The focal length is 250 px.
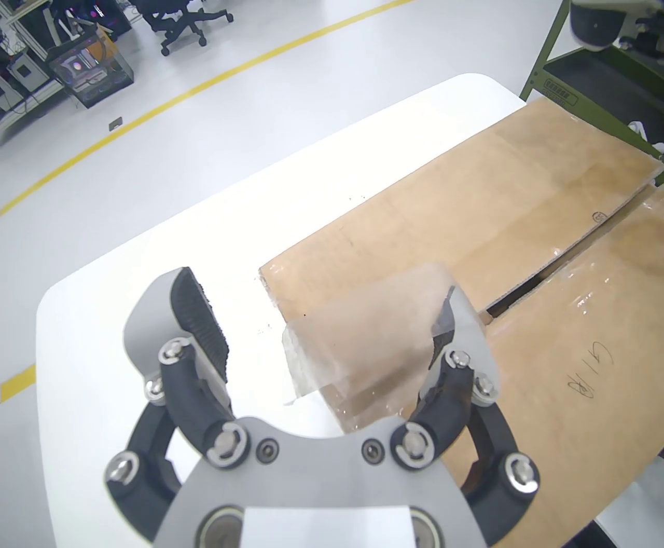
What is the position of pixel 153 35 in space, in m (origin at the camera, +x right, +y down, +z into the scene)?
(-1.630, -2.314, 2.140)

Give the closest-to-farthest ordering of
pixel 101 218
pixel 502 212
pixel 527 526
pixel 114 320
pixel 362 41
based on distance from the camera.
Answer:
pixel 527 526 → pixel 502 212 → pixel 114 320 → pixel 101 218 → pixel 362 41

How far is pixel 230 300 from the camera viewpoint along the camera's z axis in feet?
1.230

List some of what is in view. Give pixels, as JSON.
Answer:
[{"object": "clear tape strip", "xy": [364, 338]}]

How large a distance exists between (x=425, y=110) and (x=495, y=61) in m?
1.558

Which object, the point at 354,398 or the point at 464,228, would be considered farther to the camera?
the point at 464,228

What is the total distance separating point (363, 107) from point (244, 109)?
73.6 cm

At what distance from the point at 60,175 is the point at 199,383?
2.429 metres

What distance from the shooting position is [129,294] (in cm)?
40.8

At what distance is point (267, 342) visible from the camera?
34.3 centimetres

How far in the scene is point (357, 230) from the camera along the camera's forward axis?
7.69 inches

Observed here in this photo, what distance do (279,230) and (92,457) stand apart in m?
0.431

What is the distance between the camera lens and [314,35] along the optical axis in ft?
5.531

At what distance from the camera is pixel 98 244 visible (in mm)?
1276

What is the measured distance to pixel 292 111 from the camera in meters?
1.415

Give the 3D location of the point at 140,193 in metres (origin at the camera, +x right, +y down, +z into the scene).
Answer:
(-1.044, -0.472, 1.363)

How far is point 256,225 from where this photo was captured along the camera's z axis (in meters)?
0.418
